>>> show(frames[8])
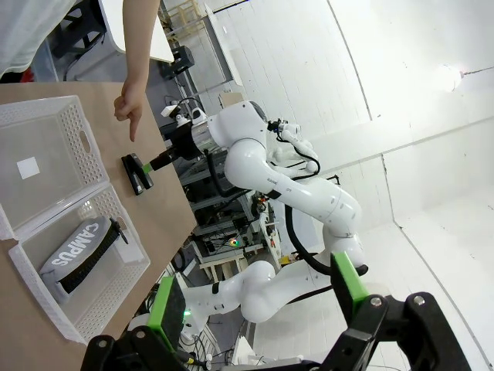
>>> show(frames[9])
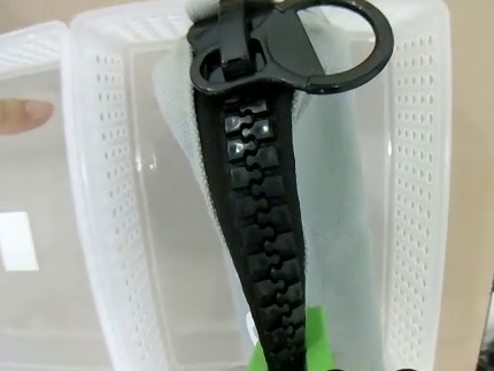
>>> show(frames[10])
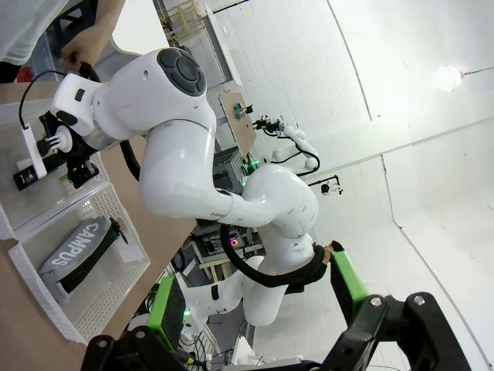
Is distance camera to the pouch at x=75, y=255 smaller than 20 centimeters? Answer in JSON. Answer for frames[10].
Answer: {"result": false}
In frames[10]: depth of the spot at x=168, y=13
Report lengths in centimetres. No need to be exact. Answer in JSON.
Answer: {"result_cm": 344}
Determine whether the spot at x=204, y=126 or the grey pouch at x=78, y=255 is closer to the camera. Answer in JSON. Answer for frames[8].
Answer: {"result": "grey pouch at x=78, y=255"}
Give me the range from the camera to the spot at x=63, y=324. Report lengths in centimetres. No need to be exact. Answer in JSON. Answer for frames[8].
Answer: {"result_cm": 36}
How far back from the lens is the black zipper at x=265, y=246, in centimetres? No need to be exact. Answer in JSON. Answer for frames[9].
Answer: {"result_cm": 11}
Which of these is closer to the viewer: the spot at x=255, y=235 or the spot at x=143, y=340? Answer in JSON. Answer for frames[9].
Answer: {"result": "spot at x=255, y=235"}
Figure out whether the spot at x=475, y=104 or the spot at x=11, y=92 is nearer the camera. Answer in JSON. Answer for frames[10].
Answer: {"result": "spot at x=11, y=92"}
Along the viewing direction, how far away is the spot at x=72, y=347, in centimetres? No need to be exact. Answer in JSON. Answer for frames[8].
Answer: {"result_cm": 39}
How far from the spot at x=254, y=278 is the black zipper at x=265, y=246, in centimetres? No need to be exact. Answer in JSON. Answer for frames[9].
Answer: {"result_cm": 1}
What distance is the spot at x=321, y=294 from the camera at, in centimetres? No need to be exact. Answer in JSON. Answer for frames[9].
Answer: {"result_cm": 17}
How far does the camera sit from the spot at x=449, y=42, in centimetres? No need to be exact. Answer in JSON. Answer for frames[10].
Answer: {"result_cm": 299}
